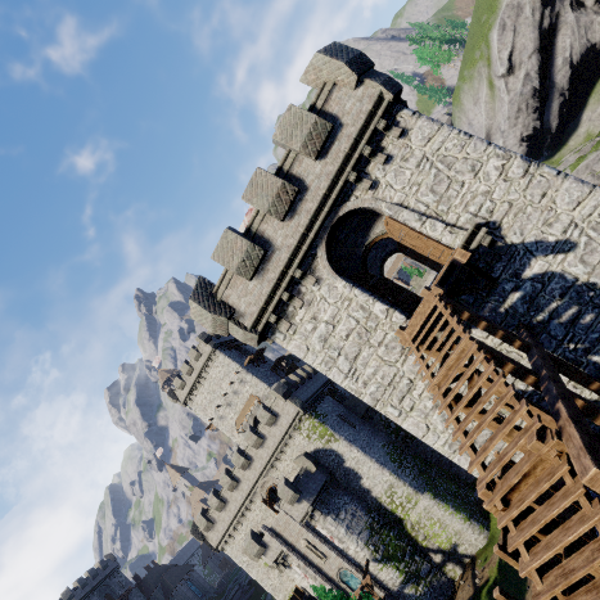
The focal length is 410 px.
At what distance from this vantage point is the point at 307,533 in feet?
131

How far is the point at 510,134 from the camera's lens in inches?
2617

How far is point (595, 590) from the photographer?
234 inches

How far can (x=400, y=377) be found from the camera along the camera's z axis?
49.0 ft

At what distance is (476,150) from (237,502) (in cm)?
4411

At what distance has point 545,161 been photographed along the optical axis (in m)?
70.7

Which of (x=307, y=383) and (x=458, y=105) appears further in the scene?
(x=458, y=105)

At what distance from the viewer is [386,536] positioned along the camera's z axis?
4005 centimetres

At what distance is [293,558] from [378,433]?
52.2ft

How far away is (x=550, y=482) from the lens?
6901mm

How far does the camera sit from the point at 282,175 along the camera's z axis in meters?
15.4

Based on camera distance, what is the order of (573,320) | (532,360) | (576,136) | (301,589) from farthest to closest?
(576,136) → (301,589) → (573,320) → (532,360)

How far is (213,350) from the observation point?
191ft

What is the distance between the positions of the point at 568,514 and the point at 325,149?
1251 centimetres

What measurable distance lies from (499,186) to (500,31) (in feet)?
201

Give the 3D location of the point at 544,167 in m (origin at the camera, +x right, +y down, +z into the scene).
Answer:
(7.67, -4.22, 13.60)

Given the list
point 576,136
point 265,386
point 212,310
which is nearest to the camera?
point 212,310

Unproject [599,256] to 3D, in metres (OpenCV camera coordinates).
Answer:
(9.01, -1.36, 13.22)

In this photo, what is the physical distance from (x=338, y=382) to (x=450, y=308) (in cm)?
609

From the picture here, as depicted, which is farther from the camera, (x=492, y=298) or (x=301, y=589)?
(x=301, y=589)

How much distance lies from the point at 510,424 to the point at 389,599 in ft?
128

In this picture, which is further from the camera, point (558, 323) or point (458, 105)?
point (458, 105)

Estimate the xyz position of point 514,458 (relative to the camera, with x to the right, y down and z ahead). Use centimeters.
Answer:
(686, 507, 1402)
